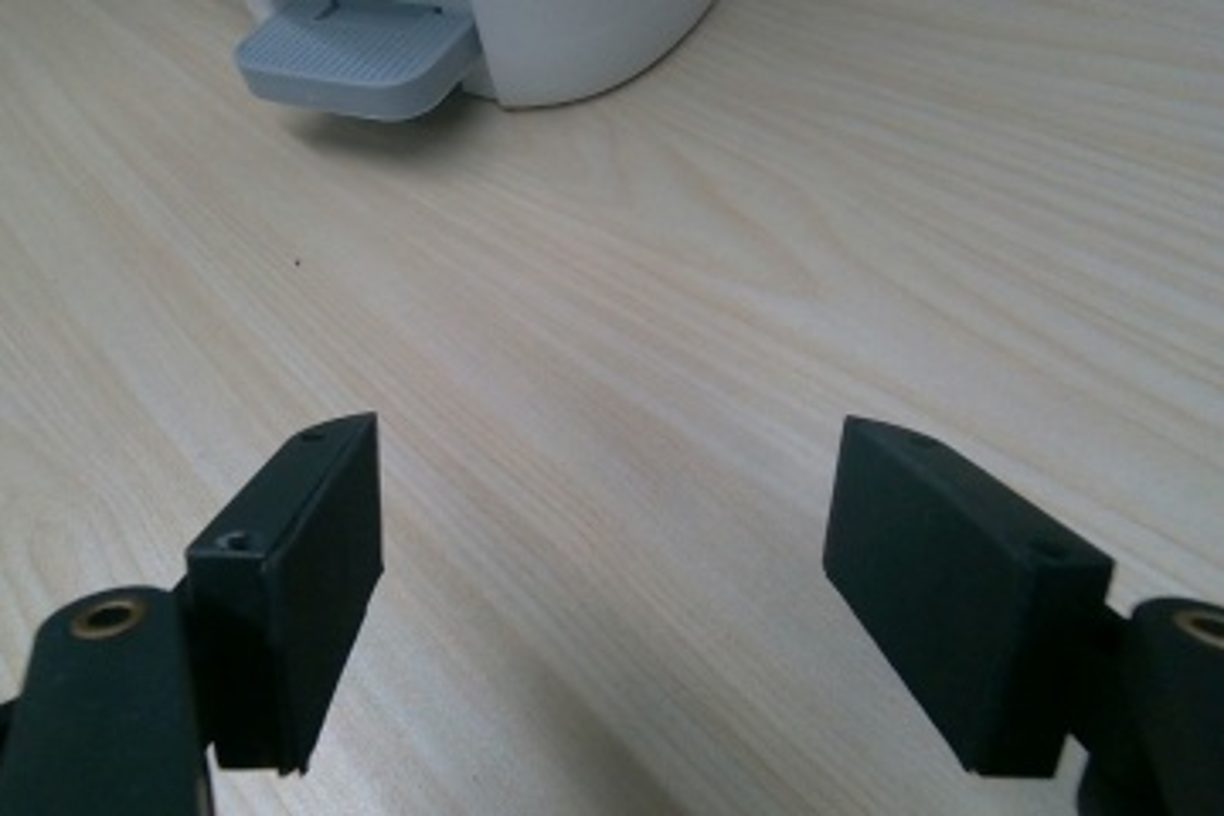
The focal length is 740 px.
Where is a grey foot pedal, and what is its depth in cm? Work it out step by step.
Pixel: (355, 59)
Edges: (239, 59), (477, 59)
Apparent size = 477 − 239 = 238 px
Actual size ≈ 6.9 cm
Distance from the camera = focal length × actual size ÷ apparent size = 740 × 6.9 ÷ 238 = 21.5 cm
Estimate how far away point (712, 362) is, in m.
0.167
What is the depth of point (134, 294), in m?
0.209
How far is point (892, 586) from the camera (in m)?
0.085
